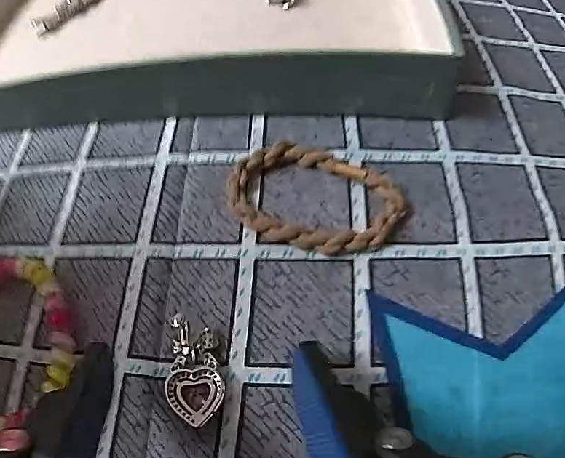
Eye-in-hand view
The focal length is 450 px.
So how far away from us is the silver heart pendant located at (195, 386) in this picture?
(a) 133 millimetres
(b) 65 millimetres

(a)

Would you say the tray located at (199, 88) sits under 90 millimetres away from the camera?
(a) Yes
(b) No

(b)

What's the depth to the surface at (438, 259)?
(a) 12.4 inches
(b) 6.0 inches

(b)

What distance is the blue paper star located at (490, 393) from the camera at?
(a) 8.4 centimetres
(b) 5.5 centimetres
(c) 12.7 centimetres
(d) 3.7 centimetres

(c)

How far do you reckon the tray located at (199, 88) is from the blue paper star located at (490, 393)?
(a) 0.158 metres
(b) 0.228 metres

(a)

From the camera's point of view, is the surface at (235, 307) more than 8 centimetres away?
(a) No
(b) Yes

(b)

